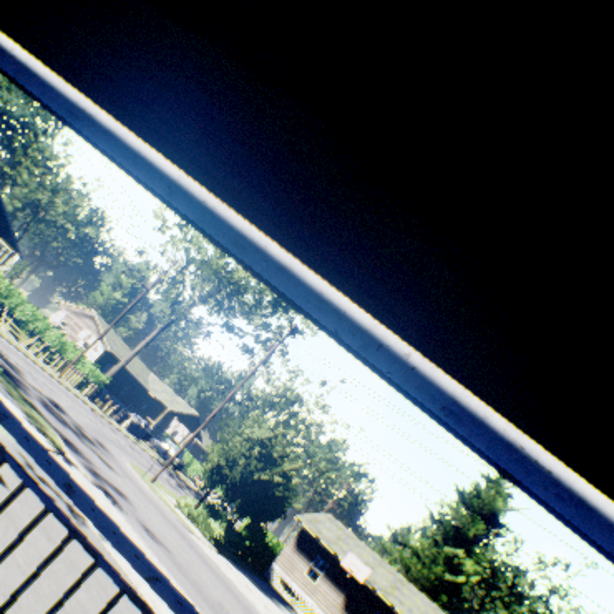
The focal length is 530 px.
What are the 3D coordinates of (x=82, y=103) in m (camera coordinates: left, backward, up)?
(2.14, -4.82, 1.92)

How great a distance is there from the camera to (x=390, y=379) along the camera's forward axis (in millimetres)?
4115

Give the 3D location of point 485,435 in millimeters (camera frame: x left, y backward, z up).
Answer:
(-1234, -4013, -927)

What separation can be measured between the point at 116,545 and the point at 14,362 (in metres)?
23.2

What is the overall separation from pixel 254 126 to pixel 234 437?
26311mm

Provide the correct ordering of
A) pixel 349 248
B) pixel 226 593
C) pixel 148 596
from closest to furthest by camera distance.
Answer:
pixel 349 248 → pixel 148 596 → pixel 226 593

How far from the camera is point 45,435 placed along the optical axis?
14647 millimetres

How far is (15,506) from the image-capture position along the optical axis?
27.3 ft

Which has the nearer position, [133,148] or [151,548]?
[133,148]

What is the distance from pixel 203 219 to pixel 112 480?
54.4 ft

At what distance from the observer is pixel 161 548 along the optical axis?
604 inches

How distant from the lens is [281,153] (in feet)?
11.0

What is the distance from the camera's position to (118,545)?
3.43m

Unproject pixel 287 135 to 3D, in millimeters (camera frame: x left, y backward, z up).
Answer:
(134, -3173, 999)

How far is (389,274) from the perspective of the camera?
3.61 m

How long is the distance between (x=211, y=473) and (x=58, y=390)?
392 inches

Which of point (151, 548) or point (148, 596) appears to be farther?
point (151, 548)

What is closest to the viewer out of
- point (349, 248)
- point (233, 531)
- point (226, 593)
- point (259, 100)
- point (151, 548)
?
point (259, 100)

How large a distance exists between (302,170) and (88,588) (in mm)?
8025

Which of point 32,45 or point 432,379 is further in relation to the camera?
point 32,45

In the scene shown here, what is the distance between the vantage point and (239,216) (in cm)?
451

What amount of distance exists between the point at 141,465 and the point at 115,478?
13.1 metres

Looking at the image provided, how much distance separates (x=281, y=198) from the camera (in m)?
3.80
